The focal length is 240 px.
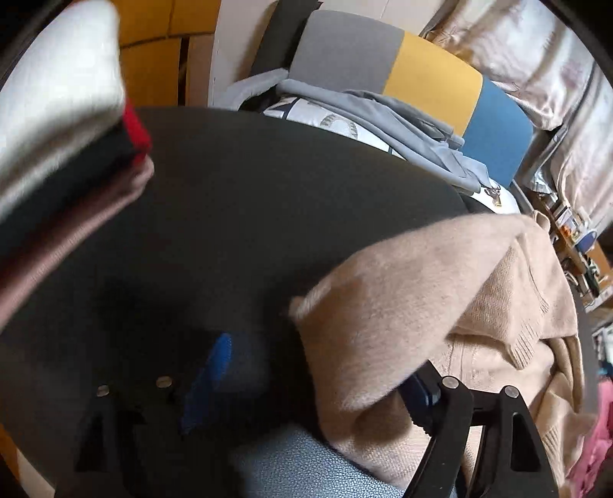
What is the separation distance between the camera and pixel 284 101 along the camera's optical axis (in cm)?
60.4

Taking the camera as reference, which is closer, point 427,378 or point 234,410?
point 427,378

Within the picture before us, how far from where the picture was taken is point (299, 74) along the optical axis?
696 millimetres

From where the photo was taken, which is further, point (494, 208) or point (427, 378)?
point (494, 208)

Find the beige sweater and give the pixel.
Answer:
(413,306)

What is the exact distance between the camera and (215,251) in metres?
0.154

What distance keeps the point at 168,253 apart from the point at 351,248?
137mm

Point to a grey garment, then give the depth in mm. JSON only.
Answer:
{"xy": [382, 115], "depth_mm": 604}

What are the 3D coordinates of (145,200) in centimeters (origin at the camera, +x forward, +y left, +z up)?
(16.6, 14.0, 5.8)

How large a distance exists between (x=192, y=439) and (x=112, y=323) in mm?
84

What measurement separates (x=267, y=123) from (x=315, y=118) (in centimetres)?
36.3

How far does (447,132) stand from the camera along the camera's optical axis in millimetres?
616

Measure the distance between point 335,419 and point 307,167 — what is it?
0.745 ft

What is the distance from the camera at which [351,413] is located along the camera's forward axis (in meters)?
0.090

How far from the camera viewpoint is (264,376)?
115 mm

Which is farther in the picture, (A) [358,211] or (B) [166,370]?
(A) [358,211]

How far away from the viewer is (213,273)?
5.65 inches

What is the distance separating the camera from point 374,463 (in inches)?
3.44

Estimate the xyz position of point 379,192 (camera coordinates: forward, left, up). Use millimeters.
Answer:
(241, -81, 82)
